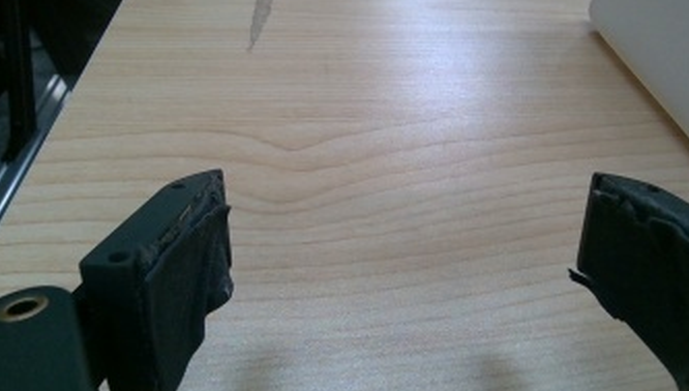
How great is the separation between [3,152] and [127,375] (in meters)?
1.260

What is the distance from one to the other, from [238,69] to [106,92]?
55 mm

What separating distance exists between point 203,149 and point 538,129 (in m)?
0.131

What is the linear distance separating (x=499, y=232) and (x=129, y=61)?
0.175 metres

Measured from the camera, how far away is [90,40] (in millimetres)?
1135

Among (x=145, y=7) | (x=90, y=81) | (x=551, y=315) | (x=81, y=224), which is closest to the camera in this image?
(x=551, y=315)

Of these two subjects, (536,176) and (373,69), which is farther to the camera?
(373,69)

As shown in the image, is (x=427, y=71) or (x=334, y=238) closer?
(x=334, y=238)

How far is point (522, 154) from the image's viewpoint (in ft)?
0.550

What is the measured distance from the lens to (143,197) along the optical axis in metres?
0.153

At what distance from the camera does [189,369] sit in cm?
11.6

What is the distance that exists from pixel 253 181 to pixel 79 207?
57 mm

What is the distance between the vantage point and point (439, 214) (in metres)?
0.149

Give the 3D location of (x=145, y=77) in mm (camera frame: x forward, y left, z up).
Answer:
(197, 86, 51)

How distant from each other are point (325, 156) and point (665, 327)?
116mm

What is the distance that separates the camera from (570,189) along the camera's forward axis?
0.156m

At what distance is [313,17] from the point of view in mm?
231

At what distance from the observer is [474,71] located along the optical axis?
20.2cm

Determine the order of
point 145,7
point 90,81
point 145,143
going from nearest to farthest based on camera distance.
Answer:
point 145,143 → point 90,81 → point 145,7

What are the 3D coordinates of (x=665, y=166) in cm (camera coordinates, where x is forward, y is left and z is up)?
(16.4, -12.1, 1.1)

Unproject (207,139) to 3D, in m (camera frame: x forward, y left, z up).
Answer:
(0.171, 0.051, 0.021)

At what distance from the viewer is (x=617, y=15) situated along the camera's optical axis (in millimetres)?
204

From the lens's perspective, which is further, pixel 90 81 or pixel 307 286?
pixel 90 81
